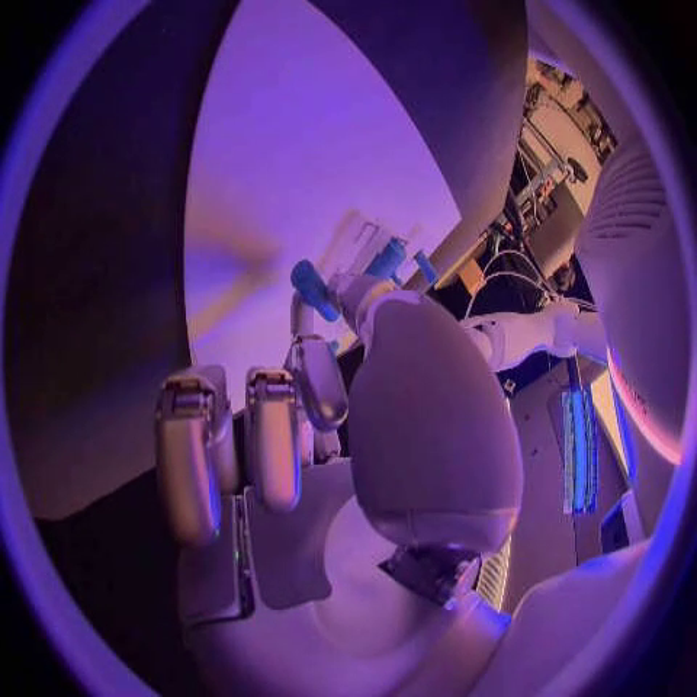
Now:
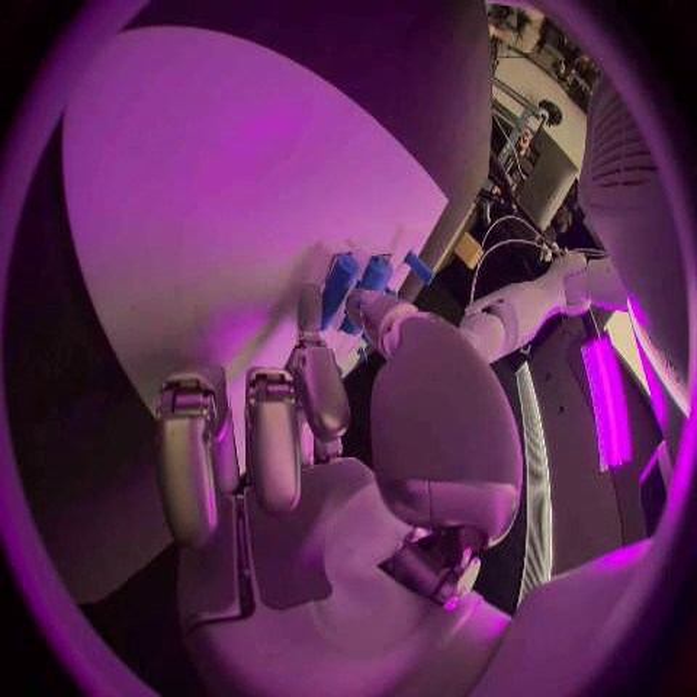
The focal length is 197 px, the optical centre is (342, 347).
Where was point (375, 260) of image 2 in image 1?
[394, 242]
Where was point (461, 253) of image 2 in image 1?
[464, 277]
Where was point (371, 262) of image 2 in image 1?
[391, 242]
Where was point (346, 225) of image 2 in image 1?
[378, 204]
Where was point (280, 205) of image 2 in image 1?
[340, 167]
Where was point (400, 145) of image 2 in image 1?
[431, 156]
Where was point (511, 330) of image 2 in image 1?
[498, 352]
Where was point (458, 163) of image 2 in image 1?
[476, 187]
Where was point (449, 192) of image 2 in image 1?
[463, 211]
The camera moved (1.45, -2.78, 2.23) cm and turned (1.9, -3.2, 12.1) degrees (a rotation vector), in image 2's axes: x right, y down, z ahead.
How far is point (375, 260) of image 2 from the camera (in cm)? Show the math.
Match in image 1: (394, 242)
Lens distortion: too large to triangulate
Depth ≈ 13.6 cm
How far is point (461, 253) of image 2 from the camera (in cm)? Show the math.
Match in image 1: (464, 277)
Lens distortion: too large to triangulate
Depth ≈ 169.3 cm
